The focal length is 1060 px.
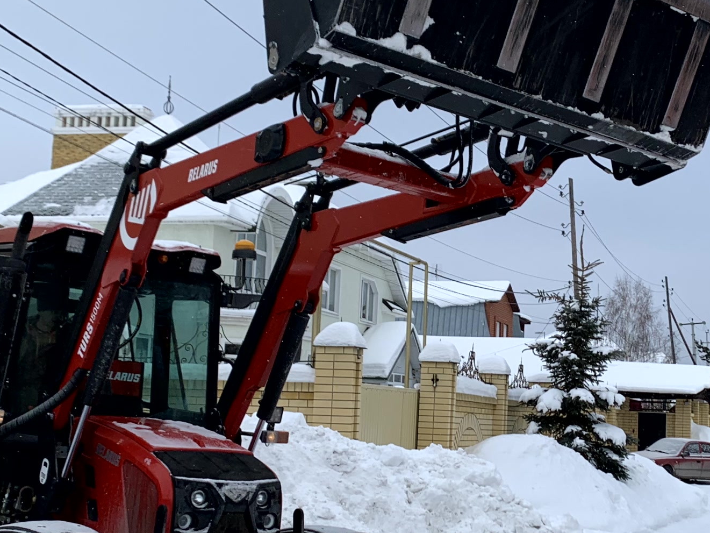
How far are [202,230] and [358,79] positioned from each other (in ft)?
65.9

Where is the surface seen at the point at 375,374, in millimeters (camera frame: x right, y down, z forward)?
(544, 2699, 26407)

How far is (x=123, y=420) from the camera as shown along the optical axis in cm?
578

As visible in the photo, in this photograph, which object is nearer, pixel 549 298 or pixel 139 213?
pixel 139 213

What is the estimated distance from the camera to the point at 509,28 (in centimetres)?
446

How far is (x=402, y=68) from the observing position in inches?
170

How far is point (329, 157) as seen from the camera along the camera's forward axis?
15.4 ft

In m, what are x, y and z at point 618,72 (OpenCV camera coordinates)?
(1.19, -0.88, 4.71)

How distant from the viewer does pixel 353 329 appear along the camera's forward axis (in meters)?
17.1

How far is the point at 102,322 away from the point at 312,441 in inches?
259

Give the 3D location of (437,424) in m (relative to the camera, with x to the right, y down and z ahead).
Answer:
(1.53, 2.93, 19.46)

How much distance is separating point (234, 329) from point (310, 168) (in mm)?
15234

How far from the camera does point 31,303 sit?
585cm

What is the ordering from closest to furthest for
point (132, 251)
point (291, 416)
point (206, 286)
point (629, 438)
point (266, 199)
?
point (132, 251)
point (206, 286)
point (291, 416)
point (266, 199)
point (629, 438)

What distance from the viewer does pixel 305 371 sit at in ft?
55.1

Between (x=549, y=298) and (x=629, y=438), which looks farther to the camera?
(x=629, y=438)

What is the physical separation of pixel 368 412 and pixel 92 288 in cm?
1244

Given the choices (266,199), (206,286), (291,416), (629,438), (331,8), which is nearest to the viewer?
(331,8)

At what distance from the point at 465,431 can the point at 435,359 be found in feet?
5.69

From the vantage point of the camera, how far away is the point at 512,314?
2371 inches

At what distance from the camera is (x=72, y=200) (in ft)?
75.8

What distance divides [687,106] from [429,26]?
1.40 metres
